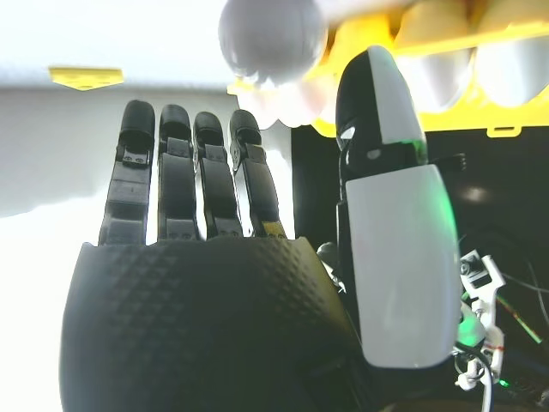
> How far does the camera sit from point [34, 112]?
The camera is 274mm from point [34, 112].
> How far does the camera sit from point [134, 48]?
The camera is 191mm from point [134, 48].
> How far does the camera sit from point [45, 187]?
The camera is 285mm from point [45, 187].
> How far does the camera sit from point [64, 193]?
The camera is 296mm from point [64, 193].
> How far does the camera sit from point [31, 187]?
The camera is 277mm from point [31, 187].
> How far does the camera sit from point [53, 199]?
The camera is 290mm from point [53, 199].
